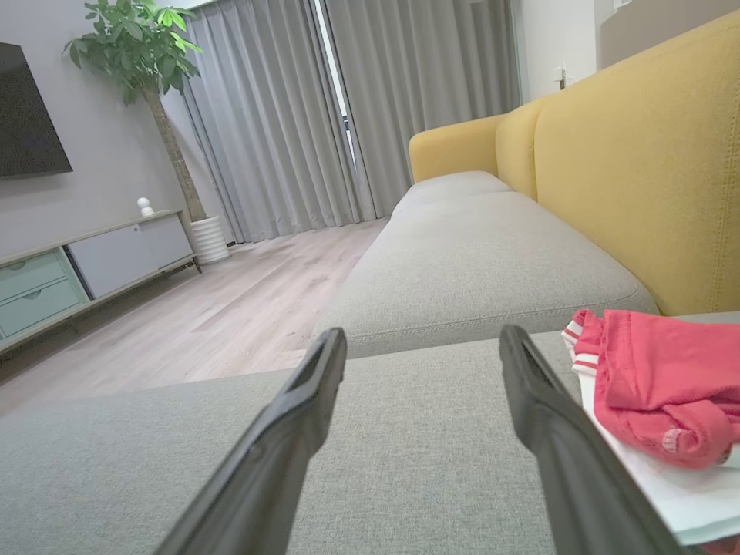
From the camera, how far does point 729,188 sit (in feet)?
1.301

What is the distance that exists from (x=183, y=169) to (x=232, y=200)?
71.7 cm

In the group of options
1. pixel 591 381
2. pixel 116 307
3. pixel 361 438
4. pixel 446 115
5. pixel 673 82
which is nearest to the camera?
pixel 591 381

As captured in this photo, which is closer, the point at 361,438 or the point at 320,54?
the point at 361,438

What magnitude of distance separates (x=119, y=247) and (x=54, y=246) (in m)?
0.384

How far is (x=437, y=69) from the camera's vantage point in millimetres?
3280

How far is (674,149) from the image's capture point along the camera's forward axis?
0.466 meters

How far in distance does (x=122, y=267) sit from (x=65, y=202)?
55.2 centimetres

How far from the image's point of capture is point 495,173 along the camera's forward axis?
2.555m

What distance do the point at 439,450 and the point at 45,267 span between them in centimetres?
241.6

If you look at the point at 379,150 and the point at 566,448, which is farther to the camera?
the point at 379,150

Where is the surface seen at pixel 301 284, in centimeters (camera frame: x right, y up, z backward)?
(-37.6, -3.9, -217.4)

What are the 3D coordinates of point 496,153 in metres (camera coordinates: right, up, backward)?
(0.839, 0.824, -2.511)

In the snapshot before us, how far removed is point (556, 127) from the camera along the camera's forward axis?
42.12 inches

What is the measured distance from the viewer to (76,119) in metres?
2.682

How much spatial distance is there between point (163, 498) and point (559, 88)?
239.6 centimetres

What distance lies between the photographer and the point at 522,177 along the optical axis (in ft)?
5.262

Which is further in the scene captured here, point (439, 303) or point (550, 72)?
point (550, 72)

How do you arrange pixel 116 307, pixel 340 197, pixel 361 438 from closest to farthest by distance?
1. pixel 361 438
2. pixel 116 307
3. pixel 340 197

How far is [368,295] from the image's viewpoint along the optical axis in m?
0.669

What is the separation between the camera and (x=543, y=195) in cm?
130.8

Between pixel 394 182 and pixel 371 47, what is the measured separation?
110.3cm

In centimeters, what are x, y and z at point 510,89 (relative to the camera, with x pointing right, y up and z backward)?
(119.1, 159.1, -320.6)
